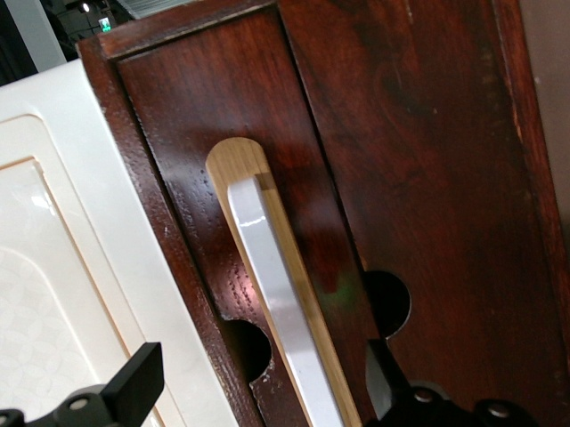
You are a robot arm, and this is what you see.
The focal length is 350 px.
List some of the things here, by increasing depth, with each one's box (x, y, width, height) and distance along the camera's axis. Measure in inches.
white and wooden handle: [207, 138, 155, 289]; 6.0 in
dark brown wooden cabinet: [80, 0, 490, 427]; 6.9 in
white cabinet door: [0, 61, 237, 366]; 7.2 in

